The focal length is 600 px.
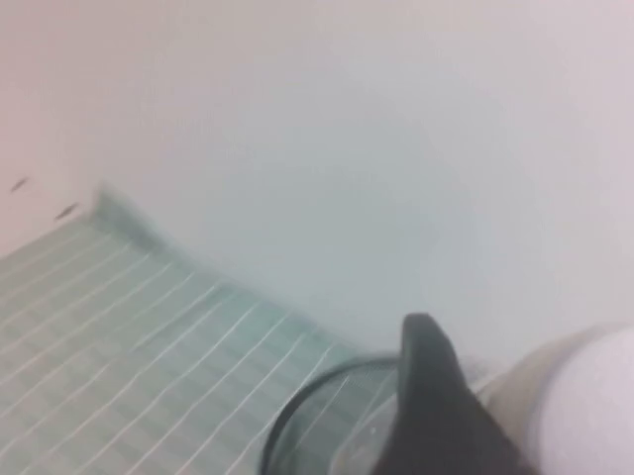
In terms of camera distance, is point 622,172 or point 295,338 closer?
point 622,172

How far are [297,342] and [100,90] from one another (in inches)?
18.05

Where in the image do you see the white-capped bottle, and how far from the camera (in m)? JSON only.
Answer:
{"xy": [594, 406], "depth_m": 0.084}

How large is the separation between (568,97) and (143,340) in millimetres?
647

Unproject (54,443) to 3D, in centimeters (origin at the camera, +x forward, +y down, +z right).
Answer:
(72.6, 23.2, -31.1)

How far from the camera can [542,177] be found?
570 mm

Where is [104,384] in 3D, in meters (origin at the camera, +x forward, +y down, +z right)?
(0.812, 0.180, -0.283)

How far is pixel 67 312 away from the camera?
93.2 centimetres

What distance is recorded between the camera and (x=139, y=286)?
99.8 cm

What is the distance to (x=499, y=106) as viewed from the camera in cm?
56.1

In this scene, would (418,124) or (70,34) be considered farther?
(70,34)

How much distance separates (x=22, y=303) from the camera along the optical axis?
0.942 metres

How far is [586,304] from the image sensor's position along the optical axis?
606 mm

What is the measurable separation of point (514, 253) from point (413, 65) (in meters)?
0.217

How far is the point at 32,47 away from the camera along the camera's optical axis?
2.883 feet

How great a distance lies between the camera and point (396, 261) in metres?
0.709

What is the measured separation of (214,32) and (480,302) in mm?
434
